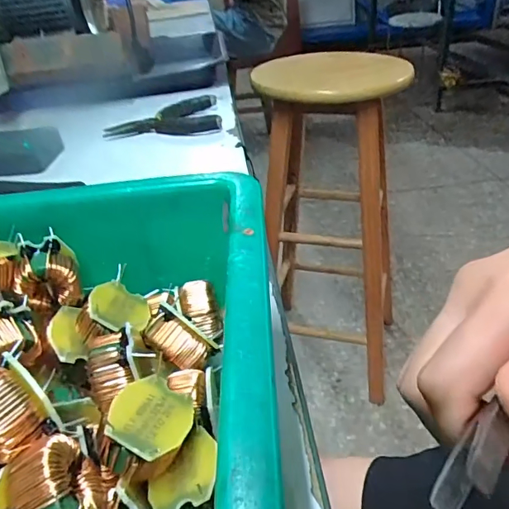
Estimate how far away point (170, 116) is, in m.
0.515
